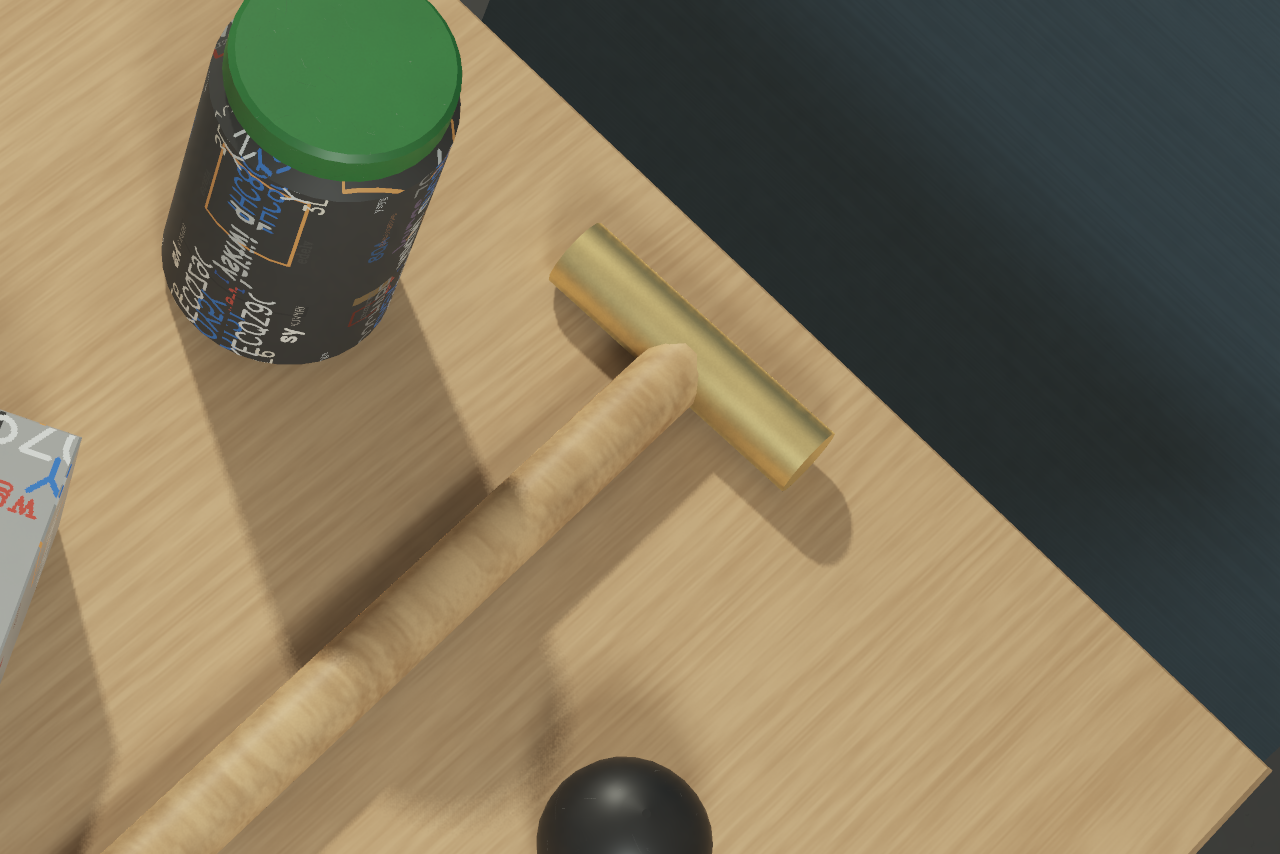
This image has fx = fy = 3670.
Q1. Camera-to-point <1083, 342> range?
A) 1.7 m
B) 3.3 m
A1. A

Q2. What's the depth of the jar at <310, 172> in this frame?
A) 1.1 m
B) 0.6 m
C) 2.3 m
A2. A

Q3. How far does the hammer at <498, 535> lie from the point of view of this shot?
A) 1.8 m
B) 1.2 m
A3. B

